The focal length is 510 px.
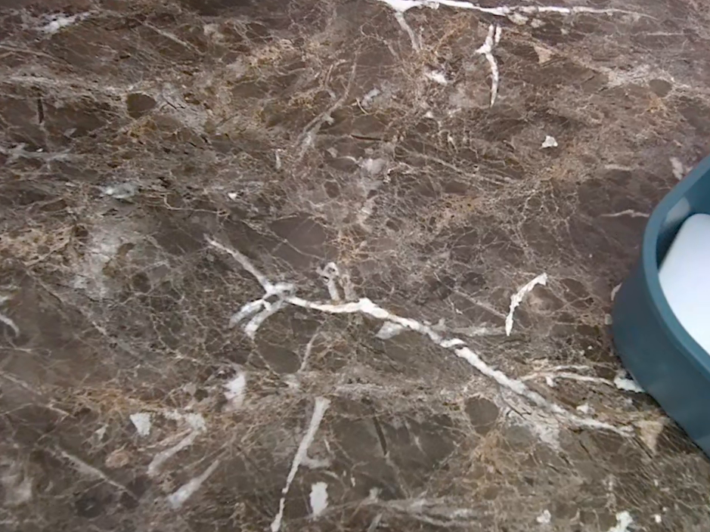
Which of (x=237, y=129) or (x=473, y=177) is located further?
(x=237, y=129)

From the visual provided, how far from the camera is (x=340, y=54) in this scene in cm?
34.4

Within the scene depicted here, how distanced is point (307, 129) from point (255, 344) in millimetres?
127

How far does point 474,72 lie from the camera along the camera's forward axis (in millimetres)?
335

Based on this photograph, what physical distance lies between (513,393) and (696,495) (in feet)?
0.319

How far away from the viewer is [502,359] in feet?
0.790

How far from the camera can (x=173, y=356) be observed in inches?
9.93

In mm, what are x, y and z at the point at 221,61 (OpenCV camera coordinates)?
(-74, -113, 343)

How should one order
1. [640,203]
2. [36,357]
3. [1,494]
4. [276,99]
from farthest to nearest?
[276,99] > [640,203] > [36,357] > [1,494]

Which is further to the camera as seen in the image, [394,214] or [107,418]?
[394,214]

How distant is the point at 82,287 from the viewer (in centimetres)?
27.2

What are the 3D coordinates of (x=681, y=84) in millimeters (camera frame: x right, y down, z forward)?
(228, -120, 327)

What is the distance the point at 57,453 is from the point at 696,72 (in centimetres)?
42.7

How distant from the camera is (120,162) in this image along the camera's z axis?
30.7 cm

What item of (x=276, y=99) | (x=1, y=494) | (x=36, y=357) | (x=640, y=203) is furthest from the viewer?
(x=276, y=99)

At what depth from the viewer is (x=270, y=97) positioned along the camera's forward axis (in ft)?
1.077

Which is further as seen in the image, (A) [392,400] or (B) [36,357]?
(B) [36,357]

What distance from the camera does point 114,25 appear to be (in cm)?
35.8

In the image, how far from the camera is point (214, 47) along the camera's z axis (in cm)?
34.8

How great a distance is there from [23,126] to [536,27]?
0.313m

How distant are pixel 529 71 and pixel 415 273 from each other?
16.7cm

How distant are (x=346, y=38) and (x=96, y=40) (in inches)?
5.67

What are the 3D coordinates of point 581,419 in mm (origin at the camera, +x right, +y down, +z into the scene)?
(109, 69, 223)
